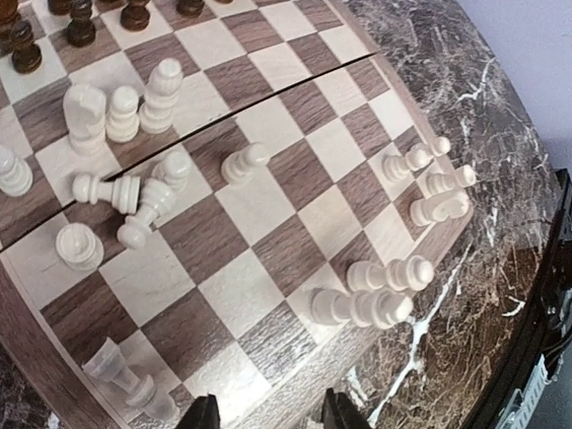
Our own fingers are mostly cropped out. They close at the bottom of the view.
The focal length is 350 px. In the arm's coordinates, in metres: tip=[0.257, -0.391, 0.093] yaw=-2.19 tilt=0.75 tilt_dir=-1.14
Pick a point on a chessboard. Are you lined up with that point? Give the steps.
Chessboard: at (203, 307)
Spot straight below the gripper: (217, 375)
Error right in the picture ≈ -0.006 m
Error up in the picture ≈ 0.030 m
Picture right, in the arm's axes = (cos(yaw), sin(yaw)) = (cos(-2.19), sin(-2.19)) = (-0.580, -0.814)
Picture up, in the arm's axes = (-sin(yaw), cos(yaw)) = (0.814, -0.580)
Move = error right × picture right + error up × picture up = -0.006 × (-0.580, -0.814) + 0.030 × (0.814, -0.580) = (0.028, -0.013) m
Goal = tip + move = (0.257, -0.391) + (0.028, -0.013) = (0.285, -0.404) m
Length of the move = √(0.028² + (-0.013)²) = 0.031 m
Lined up (within 0.02 m)? 0.031 ≥ 0.02, so no
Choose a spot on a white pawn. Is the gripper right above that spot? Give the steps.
White pawn: at (11, 168)
Spot straight below the gripper: (217, 375)
Error right in the picture ≈ -0.088 m
Error up in the picture ≈ 0.076 m
Picture right, in the arm's axes = (cos(yaw), sin(yaw)) = (cos(-2.19), sin(-2.19)) = (-0.580, -0.814)
Picture up, in the arm's axes = (-sin(yaw), cos(yaw)) = (0.814, -0.580)
Move = error right × picture right + error up × picture up = -0.088 × (-0.580, -0.814) + 0.076 × (0.814, -0.580) = (0.113, 0.028) m
Goal = tip + move = (0.257, -0.391) + (0.113, 0.028) = (0.370, -0.363) m
Length of the move = √(0.113² + 0.028²) = 0.116 m
Lined up (within 0.02 m)? 0.116 ≥ 0.02, so no
